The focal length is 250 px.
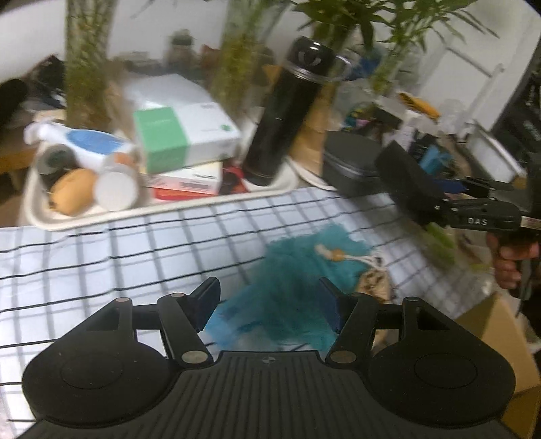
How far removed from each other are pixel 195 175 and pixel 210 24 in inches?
27.66

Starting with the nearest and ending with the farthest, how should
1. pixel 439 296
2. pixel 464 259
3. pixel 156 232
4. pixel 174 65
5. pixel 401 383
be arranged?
pixel 401 383 → pixel 156 232 → pixel 439 296 → pixel 464 259 → pixel 174 65

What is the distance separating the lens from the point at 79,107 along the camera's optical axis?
28.3cm

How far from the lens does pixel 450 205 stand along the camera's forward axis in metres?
0.219

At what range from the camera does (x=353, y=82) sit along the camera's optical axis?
0.610 metres

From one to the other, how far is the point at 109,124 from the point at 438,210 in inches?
19.34

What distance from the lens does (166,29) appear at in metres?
0.584

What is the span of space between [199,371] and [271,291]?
16.9 cm

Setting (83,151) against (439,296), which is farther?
(439,296)

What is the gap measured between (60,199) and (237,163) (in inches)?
11.00

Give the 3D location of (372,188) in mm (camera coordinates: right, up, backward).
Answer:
(211, 74, -475)

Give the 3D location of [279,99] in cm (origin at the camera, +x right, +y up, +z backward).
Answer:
(1.4, 17.1, -31.3)

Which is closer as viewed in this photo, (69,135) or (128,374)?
(128,374)

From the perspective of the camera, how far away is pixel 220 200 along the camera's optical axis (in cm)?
34.7

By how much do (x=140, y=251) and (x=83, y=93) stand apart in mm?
277

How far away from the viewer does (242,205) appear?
0.369 metres

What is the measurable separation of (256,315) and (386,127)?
1.910 feet

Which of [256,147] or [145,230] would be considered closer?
[145,230]

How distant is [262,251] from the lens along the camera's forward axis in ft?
1.075

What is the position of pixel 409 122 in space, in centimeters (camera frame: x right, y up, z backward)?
(36.7, 26.5, -53.8)

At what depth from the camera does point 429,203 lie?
0.838 ft

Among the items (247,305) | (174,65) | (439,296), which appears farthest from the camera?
(174,65)

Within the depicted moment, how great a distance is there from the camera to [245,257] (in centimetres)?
31.1
